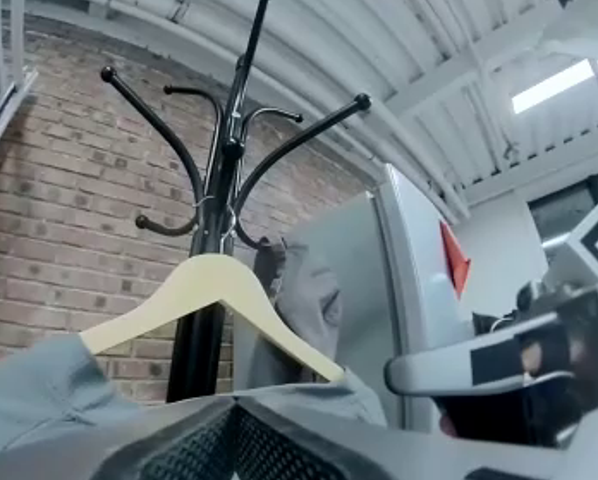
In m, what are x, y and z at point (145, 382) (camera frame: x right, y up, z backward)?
(-0.403, -0.391, -0.554)

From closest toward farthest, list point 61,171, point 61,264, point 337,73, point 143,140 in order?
point 61,264 < point 61,171 < point 143,140 < point 337,73

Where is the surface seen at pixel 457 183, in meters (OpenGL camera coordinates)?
(1.919, 0.692, -3.047)

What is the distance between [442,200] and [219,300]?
3.064 meters

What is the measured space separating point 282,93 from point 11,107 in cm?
123.8

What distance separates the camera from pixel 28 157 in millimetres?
503

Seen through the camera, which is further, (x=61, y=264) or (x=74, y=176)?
(x=74, y=176)

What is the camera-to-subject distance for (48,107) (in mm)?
588

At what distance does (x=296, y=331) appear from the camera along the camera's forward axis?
30.2cm

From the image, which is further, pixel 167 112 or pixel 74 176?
pixel 167 112

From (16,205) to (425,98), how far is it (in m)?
2.289

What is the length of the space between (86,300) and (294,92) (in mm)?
1423

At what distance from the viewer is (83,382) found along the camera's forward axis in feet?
0.398

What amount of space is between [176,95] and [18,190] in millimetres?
788

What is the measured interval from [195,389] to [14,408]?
0.585 ft

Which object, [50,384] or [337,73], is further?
[337,73]

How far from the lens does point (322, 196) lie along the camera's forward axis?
1.551 m

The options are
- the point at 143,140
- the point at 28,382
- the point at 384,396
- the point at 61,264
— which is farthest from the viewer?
the point at 143,140

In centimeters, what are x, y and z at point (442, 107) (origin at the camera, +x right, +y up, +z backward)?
(121.0, 108.1, -202.4)

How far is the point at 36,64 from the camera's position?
0.581m

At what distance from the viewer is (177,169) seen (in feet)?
2.896

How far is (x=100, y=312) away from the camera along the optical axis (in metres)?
0.539

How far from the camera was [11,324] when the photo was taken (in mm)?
359
